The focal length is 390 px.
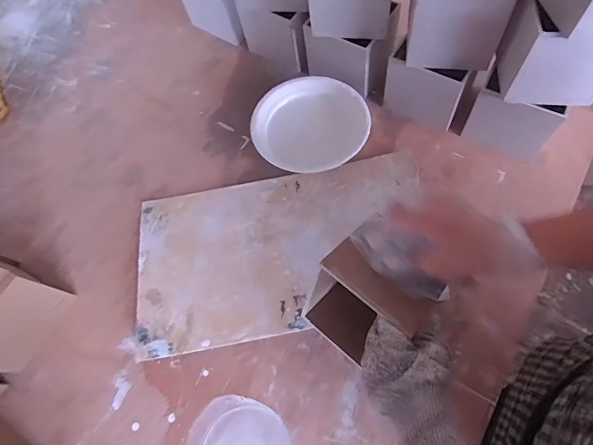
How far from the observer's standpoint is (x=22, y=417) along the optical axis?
513 millimetres

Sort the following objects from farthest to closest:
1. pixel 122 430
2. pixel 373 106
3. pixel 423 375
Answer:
pixel 373 106 > pixel 122 430 > pixel 423 375

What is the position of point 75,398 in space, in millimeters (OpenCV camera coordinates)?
(-271, 217, 515)

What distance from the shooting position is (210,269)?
54.5 centimetres

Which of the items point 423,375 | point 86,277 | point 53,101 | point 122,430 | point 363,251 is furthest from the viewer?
point 53,101

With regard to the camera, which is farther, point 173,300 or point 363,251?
point 173,300

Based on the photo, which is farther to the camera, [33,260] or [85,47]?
[85,47]

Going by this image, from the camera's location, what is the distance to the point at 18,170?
0.662 m

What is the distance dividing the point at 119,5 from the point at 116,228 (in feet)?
1.632

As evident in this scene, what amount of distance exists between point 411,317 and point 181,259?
0.328 m

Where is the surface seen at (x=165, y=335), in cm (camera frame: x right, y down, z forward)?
(-16.3, 14.1, 51.3)

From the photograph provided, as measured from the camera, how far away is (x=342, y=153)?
563 millimetres

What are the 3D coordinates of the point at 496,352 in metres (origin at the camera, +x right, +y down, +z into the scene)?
(0.246, 0.159, 0.467)

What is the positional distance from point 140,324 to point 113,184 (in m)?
0.231

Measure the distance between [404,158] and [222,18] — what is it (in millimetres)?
409

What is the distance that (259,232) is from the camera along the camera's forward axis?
0.567 meters

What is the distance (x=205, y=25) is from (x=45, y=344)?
1.917ft

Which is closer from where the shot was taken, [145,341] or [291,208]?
[145,341]

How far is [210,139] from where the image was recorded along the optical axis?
0.654 metres

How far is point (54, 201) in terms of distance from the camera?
63.0cm

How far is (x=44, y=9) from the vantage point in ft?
2.648

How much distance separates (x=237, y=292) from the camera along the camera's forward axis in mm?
534

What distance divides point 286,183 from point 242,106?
0.177m
